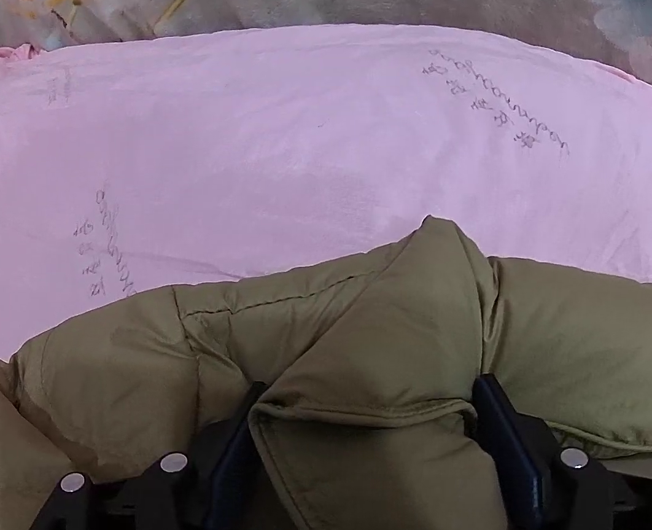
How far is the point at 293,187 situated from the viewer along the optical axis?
0.513ft

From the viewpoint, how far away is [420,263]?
0.10 m

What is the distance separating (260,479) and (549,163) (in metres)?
0.17

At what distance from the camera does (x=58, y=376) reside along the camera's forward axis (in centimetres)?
8.6

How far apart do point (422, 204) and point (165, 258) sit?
0.10m

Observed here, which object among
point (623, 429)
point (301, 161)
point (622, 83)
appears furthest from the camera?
point (622, 83)

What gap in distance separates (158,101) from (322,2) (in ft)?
0.54

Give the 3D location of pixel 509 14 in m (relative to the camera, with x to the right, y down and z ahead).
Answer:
(0.144, -0.215, 0.238)

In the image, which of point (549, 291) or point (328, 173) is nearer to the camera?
point (549, 291)

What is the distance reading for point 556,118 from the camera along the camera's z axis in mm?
166

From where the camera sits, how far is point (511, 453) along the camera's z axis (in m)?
0.07

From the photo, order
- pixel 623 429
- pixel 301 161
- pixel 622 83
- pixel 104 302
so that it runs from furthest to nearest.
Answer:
pixel 622 83 > pixel 301 161 > pixel 104 302 > pixel 623 429

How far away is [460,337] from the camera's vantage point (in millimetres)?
89

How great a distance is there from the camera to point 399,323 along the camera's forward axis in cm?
8.6

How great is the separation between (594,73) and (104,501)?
0.36 meters

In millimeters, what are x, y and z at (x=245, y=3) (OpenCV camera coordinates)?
(-79, -235, 277)

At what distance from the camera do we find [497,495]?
62 millimetres

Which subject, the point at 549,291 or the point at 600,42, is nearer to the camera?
the point at 549,291

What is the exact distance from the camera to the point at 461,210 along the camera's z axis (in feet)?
0.45

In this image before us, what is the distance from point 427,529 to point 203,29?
399 mm

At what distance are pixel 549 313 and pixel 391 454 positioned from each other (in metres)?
0.06

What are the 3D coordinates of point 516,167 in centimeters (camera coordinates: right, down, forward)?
(8.3, -4.5, 14.8)

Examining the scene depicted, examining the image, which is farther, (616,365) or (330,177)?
(330,177)
